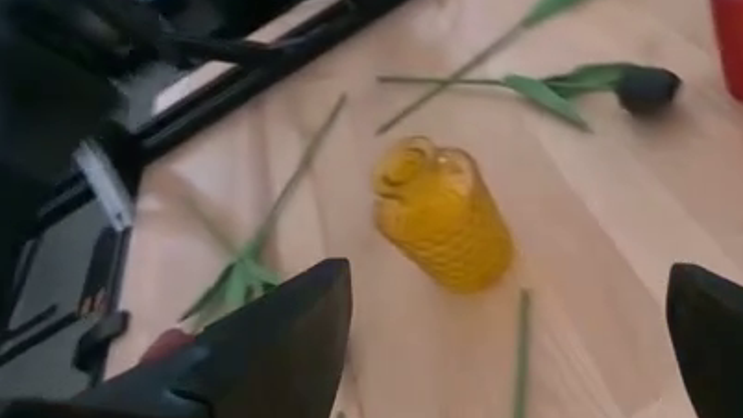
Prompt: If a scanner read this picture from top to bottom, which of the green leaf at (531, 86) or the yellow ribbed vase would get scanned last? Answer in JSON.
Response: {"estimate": "the yellow ribbed vase"}

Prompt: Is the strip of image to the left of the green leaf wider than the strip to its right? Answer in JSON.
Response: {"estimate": "yes"}

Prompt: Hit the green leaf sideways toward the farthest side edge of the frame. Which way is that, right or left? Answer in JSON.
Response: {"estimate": "left"}

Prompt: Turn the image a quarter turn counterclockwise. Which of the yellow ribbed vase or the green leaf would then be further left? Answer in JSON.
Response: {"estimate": "the green leaf"}

